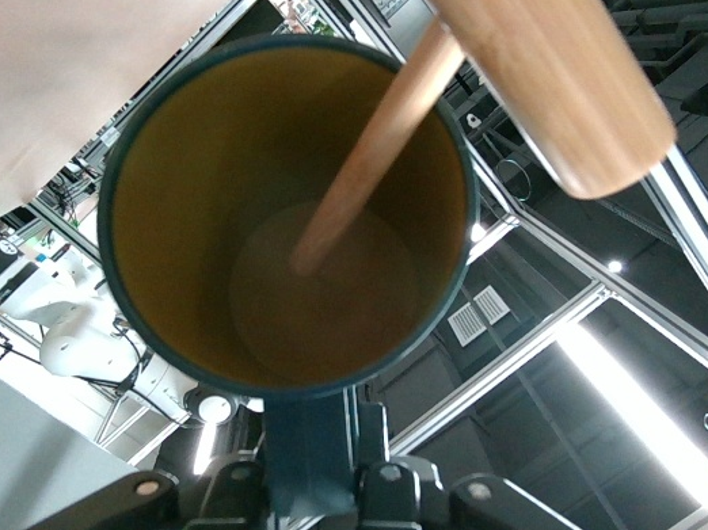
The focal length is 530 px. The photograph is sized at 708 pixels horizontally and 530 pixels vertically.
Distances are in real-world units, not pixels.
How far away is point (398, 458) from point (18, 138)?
1.098 metres

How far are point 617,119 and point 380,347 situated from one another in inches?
2.82

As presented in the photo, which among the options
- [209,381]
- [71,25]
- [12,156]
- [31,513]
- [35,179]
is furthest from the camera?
[31,513]

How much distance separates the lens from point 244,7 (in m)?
2.080

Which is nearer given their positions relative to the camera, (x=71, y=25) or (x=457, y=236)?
(x=457, y=236)

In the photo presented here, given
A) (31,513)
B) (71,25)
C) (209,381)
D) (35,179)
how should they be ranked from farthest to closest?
(31,513)
(35,179)
(71,25)
(209,381)

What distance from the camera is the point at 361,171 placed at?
10.5cm

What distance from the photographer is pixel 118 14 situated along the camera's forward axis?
0.850 meters

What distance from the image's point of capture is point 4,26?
0.575 m

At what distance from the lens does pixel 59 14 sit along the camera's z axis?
65.9 centimetres

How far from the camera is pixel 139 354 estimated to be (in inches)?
45.29

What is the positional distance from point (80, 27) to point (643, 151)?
0.864 metres

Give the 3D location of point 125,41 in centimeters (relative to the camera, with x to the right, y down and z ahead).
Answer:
(-44.4, -43.5, 101.1)

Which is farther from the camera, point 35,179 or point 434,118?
point 35,179

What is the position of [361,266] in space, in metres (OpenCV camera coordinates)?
(0.002, 0.000, 0.136)

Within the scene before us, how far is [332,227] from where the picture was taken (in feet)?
0.382

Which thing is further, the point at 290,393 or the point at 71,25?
the point at 71,25

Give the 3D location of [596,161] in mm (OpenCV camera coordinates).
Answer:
(50, -21, 108)

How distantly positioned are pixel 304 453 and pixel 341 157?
0.229ft

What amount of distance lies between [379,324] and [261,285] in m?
0.033

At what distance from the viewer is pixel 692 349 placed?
1028 mm

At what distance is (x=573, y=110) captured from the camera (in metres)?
0.101

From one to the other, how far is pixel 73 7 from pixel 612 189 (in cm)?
77.5
